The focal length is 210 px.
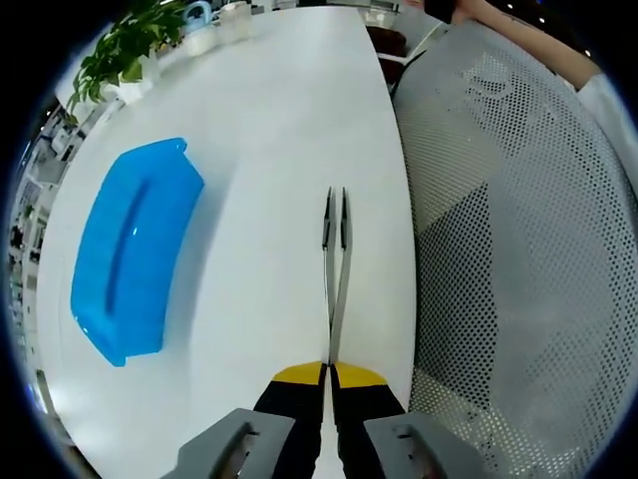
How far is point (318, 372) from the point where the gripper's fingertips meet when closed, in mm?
23

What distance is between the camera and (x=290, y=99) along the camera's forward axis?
186mm

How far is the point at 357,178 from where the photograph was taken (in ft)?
0.52

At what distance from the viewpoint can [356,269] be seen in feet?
0.46

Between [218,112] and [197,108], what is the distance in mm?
56

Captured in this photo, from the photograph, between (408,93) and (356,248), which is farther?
(408,93)

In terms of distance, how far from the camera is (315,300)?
5.29 inches

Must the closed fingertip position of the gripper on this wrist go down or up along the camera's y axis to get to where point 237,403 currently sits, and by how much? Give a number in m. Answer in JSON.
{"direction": "down", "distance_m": 0.044}

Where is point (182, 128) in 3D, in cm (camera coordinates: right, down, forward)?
(-19.0, -17.0, 18.1)

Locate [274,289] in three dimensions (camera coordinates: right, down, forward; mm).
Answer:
(-37, 20, 136)

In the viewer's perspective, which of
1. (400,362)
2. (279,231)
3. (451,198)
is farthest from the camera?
(451,198)

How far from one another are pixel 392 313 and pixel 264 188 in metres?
0.13

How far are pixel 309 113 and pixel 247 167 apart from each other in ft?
0.29

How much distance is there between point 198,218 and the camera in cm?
14.8

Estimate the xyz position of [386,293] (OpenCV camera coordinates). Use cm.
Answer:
(3.7, 2.2, 13.5)

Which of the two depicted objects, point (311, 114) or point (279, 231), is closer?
point (279, 231)

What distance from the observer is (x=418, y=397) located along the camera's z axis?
5.68 inches

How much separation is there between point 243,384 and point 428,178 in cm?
23.9

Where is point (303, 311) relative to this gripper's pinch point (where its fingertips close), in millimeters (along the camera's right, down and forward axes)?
(-21, -25, 17)

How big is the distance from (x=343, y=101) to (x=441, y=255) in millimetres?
194

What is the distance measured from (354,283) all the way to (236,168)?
0.460ft

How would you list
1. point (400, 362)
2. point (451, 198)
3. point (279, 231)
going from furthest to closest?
point (451, 198) > point (279, 231) > point (400, 362)

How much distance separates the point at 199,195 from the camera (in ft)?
0.50

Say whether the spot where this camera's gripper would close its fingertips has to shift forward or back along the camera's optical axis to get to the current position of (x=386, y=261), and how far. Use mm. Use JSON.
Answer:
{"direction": "forward", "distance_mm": 25}

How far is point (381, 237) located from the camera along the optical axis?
14.5cm

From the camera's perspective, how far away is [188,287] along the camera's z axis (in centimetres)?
13.4

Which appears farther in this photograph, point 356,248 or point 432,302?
point 432,302
